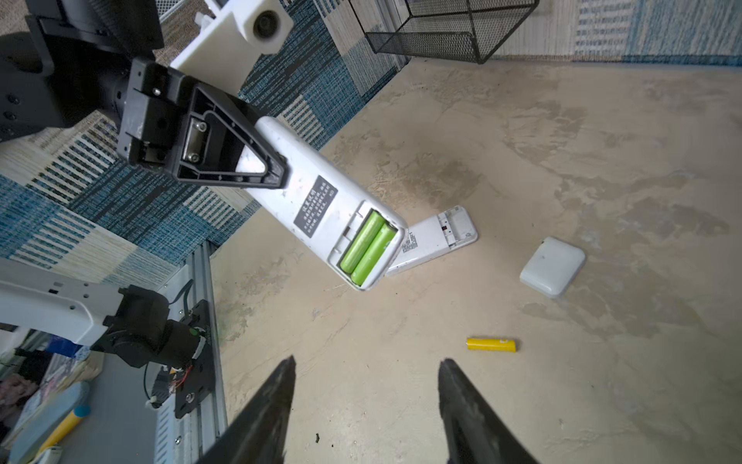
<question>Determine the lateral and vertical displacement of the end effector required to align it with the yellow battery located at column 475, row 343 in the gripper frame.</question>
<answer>Right 0.109 metres, then down 0.122 metres</answer>
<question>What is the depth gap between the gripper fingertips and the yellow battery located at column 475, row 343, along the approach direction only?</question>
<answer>0.118 metres</answer>
